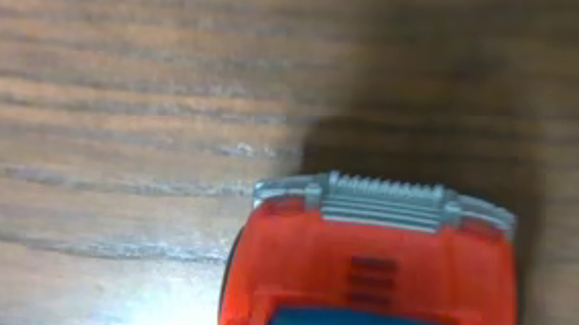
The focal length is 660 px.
Estimate how far the spot at pixel (313, 21) lies from the spot at pixel (498, 258) in the physical scene. [cm] Number only.
7
does the spot at pixel (92, 80) sit further than 7.1 centimeters away from the lens
Yes
The spot at pixel (407, 189) further away than the spot at pixel (411, 59)?
No
Please verify whether the lens is less than 10 centimeters from the spot at pixel (313, 21).
No
Tell me the distance from the viewpoint to the spot at pixel (23, 263). [cm] Number only.
18
